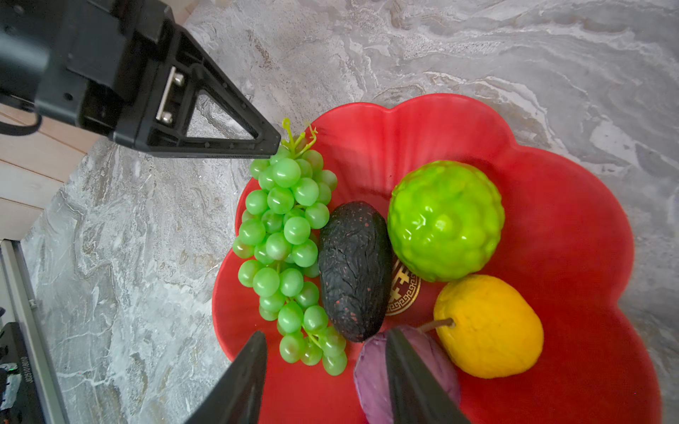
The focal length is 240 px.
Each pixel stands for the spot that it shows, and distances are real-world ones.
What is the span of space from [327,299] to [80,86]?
0.157 meters

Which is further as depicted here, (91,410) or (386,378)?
(91,410)

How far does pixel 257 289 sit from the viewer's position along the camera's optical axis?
0.165 metres

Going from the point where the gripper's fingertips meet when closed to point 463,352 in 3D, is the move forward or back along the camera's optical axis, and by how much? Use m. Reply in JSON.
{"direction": "forward", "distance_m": 0.025}

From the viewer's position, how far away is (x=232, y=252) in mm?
199

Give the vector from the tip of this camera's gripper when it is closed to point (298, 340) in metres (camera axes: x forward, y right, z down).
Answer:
(0.072, -0.017, 0.037)

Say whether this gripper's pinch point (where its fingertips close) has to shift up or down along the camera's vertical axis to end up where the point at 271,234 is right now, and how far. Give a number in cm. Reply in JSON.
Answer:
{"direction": "up", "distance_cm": 3.2}

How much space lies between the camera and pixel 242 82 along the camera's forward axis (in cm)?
35.5

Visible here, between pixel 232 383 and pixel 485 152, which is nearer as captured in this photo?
pixel 232 383

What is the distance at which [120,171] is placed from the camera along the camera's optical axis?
0.399 meters

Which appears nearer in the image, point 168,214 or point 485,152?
point 485,152

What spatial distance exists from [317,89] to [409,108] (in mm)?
150

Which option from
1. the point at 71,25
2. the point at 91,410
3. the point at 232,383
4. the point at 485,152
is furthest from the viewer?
the point at 91,410

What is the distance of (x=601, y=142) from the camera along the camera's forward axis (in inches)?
6.84

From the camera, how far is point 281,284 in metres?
0.169

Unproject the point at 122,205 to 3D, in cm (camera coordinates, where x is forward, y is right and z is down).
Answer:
(36.4, -30.8, -0.4)

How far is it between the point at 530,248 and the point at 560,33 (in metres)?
0.199

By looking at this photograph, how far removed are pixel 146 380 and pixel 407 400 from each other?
294 millimetres

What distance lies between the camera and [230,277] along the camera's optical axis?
19.4 centimetres

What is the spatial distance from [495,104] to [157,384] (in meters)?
0.409

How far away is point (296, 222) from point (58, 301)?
42.5 cm

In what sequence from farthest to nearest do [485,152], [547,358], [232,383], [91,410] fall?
[91,410]
[485,152]
[547,358]
[232,383]

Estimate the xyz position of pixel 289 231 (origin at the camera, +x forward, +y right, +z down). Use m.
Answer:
(0.165, -0.024, 0.015)

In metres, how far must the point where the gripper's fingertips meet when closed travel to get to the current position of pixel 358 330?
0.059

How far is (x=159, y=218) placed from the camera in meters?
0.322

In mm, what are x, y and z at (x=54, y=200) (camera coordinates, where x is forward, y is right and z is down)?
(450, -510, -13)

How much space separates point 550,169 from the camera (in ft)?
0.446
